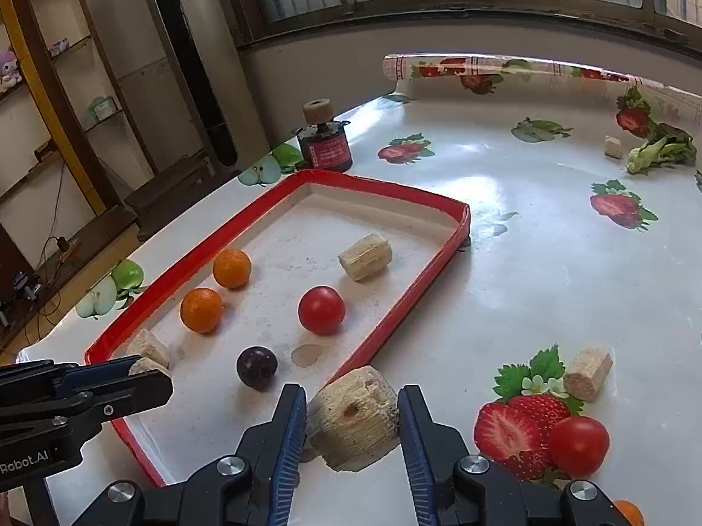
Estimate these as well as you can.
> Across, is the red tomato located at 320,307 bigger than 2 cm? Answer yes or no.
yes
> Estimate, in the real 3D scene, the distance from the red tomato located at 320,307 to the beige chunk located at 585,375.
17.1 cm
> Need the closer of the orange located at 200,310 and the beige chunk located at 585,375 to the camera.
the beige chunk
